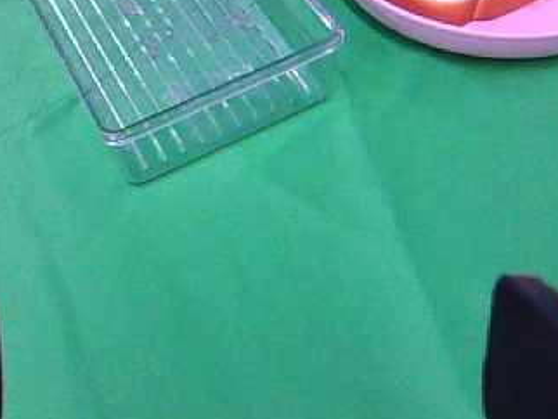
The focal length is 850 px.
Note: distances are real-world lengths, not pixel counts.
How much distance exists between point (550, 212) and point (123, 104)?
0.751 feet

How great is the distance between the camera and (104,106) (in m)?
0.468

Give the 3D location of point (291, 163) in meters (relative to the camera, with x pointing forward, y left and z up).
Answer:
(0.442, -0.007, 0.024)

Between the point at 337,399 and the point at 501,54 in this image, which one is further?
the point at 501,54

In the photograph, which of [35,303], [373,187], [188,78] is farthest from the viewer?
[188,78]

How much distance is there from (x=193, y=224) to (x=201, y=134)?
0.047 m

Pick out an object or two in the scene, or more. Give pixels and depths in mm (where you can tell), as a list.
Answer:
- clear tray (165, 14)
- bread slice (477, 0): 473 mm

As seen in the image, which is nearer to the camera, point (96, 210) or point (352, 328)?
point (352, 328)

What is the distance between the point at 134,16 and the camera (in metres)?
0.509

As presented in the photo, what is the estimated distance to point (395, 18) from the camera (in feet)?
1.536

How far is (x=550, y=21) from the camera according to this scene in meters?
0.481

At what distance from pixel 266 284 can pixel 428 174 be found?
0.102 m

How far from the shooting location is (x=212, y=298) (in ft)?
1.320

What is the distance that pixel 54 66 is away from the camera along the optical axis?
1.610 ft

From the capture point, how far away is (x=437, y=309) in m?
0.394

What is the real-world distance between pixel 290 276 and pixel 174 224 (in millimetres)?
65

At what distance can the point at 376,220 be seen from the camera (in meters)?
0.421

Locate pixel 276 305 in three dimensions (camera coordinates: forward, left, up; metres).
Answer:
(0.399, 0.001, -0.044)
